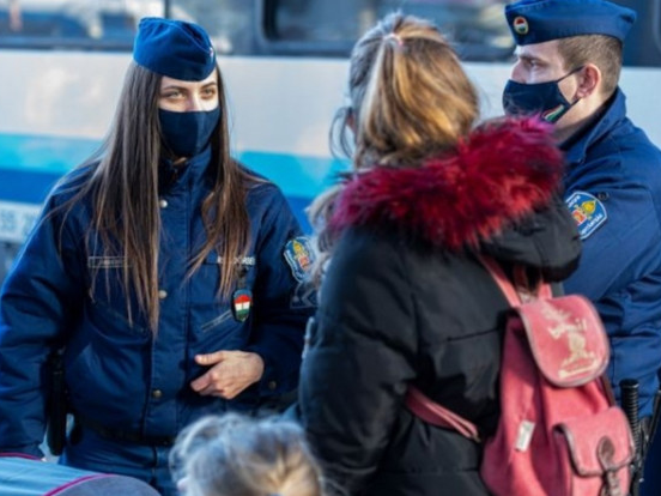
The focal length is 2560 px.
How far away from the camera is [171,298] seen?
5320 mm

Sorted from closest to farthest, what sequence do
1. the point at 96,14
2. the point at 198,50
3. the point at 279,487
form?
the point at 279,487
the point at 198,50
the point at 96,14

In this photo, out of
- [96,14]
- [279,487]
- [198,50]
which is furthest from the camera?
[96,14]

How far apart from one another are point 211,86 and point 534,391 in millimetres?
1686

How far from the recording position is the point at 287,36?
1100 centimetres

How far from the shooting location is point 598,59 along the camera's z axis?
17.5 ft

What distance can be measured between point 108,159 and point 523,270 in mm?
1513

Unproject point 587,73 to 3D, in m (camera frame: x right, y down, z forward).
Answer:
(0.53, -0.36, 5.33)

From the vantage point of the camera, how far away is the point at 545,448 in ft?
13.3

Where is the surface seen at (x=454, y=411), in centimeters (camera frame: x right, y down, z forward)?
(20, 26, 409)

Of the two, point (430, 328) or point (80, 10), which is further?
point (80, 10)

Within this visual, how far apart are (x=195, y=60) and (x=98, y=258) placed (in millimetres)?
461

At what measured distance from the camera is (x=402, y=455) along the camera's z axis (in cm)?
409

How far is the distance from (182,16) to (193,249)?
6368 mm

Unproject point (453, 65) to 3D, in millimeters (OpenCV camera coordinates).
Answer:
(198, -294, 4125)

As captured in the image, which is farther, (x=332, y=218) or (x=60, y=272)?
(x=60, y=272)

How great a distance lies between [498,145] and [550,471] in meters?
0.53

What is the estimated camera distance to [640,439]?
5.24 meters

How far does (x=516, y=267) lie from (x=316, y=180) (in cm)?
650

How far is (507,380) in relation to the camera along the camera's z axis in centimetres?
404

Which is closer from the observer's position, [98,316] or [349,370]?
[349,370]

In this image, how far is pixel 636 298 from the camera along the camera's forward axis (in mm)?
5149

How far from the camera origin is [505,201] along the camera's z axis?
4.03 meters
